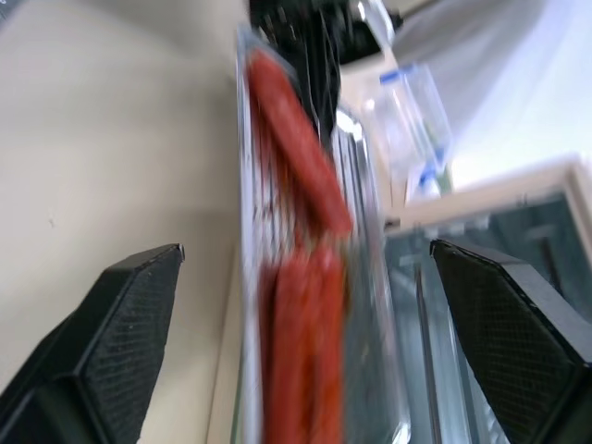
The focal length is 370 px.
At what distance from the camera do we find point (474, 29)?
0.830m

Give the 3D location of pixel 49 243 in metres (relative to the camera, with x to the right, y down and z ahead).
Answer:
(-0.101, 0.009, 0.150)

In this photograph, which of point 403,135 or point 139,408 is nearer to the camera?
point 139,408

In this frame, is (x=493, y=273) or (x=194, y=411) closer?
(x=493, y=273)

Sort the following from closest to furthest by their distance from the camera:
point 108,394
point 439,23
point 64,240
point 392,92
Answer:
point 108,394, point 64,240, point 392,92, point 439,23

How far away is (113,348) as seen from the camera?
0.062m

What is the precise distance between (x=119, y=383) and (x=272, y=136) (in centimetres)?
13.3

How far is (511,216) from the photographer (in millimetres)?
295

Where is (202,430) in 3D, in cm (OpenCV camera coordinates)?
(-4.5, 10.4, 17.9)

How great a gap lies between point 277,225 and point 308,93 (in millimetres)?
76

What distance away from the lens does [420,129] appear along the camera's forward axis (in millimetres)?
477

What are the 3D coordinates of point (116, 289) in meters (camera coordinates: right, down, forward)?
(-0.033, 0.013, 0.067)

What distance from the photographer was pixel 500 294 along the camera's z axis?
7.0 cm

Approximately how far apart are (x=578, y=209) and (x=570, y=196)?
0.038 feet

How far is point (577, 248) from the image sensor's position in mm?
247

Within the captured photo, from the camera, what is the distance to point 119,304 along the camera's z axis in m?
0.065

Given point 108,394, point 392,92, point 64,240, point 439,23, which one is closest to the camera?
point 108,394

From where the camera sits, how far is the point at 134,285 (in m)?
0.071

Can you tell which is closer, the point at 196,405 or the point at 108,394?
the point at 108,394

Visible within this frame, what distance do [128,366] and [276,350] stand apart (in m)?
0.067

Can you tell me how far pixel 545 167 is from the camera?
27.3 cm

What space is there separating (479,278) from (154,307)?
0.071 metres

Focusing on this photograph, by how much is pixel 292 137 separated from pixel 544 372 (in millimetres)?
134
